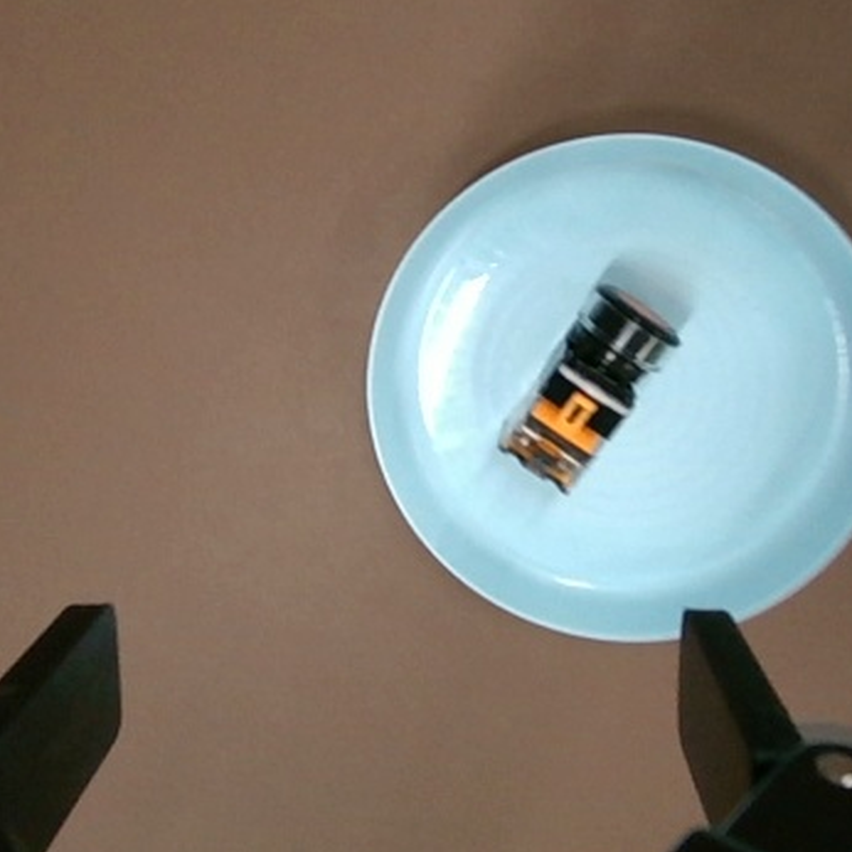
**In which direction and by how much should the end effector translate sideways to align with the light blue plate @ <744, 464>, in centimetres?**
11.3 cm right.

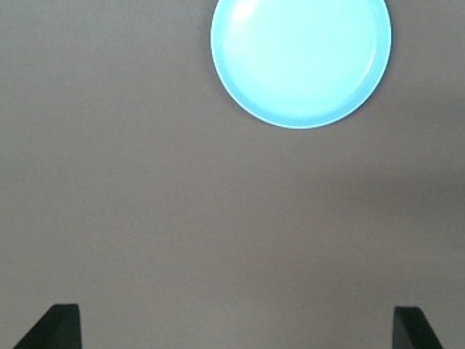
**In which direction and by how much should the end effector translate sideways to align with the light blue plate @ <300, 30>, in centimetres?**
4.1 cm right.

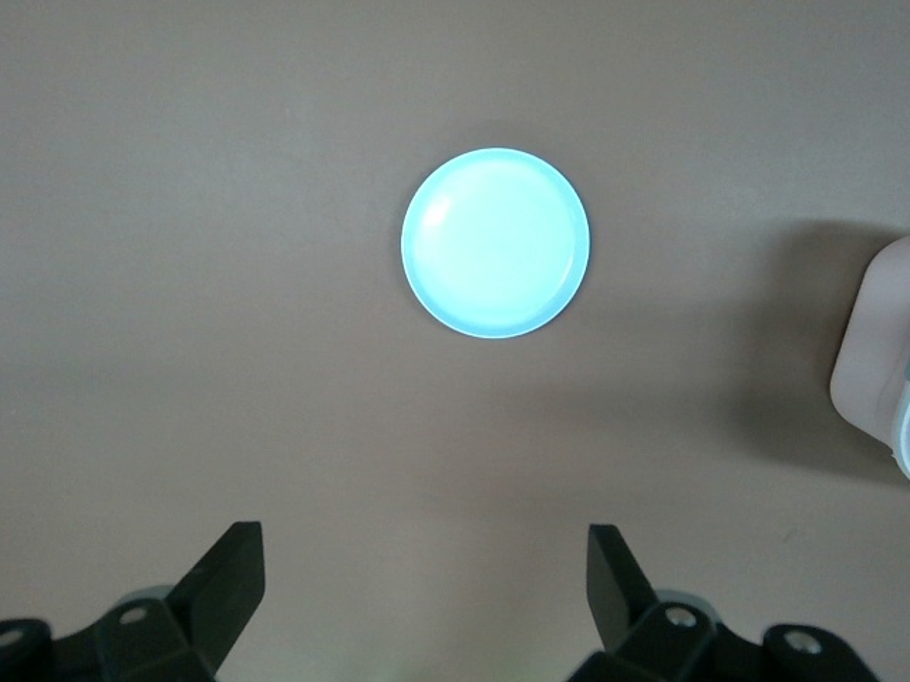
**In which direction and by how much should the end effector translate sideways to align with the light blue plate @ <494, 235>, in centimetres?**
4.4 cm right.

